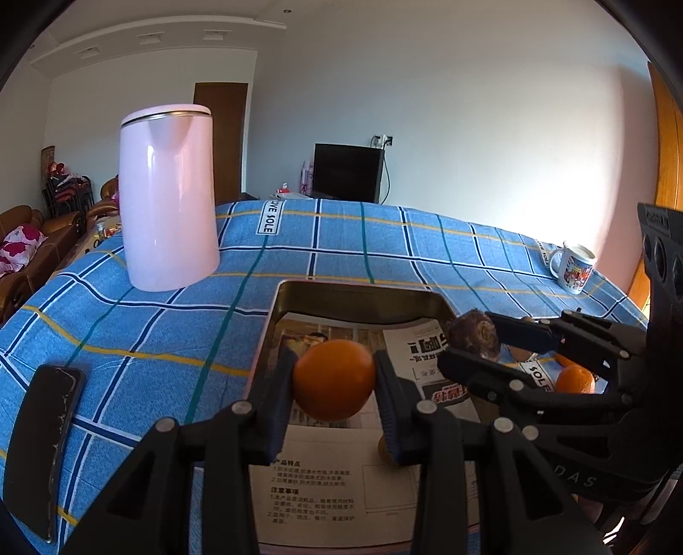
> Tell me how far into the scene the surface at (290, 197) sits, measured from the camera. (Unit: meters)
In this image, the depth of the surface at (290, 197) is roughly 2.165 m.
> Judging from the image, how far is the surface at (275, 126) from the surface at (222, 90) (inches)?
In the real scene, the surface at (275, 126) and the surface at (222, 90) are separated by 56.1 in, point to point.
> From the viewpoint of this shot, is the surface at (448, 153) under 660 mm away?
no
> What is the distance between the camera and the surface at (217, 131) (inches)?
The surface at (217, 131) lies at roughly 127.6 in from the camera.
